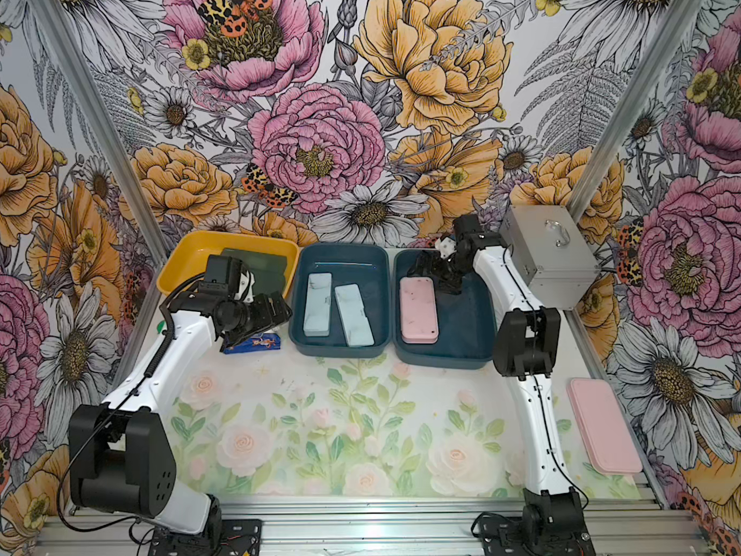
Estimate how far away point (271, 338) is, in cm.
102.3
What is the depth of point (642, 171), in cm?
90.7
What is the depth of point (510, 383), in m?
0.733
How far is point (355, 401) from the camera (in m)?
0.937
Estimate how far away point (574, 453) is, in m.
0.858
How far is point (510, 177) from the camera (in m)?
1.084
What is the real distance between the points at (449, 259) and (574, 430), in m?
0.463
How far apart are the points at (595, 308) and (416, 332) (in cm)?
49.0
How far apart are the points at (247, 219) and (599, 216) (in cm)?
94.9
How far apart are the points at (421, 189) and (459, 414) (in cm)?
58.8
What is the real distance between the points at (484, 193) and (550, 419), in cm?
64.5
